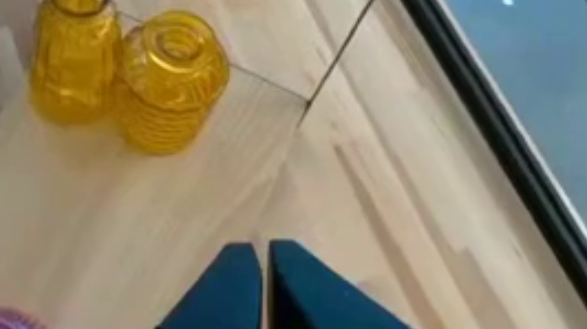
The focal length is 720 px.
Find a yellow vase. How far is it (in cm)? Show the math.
Pixel: (76, 23)
Edge pixels: (36, 44), (117, 51)
Apparent size = √((117 − 36)² + (51 − 44)²) = 81 px
Physical size ≈ 5.1 cm
Depth = focal length × physical size / apparent size = 720 × 5.1 / 81 = 45.3 cm
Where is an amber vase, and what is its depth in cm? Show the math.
Pixel: (173, 69)
Edge pixels: (120, 75), (221, 90)
Apparent size = √((221 − 120)² + (90 − 75)²) = 102 px
Physical size ≈ 6.4 cm
Depth = focal length × physical size / apparent size = 720 × 6.4 / 102 = 45.2 cm
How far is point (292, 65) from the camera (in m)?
0.630
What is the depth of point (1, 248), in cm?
46.5
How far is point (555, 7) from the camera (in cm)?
196.0
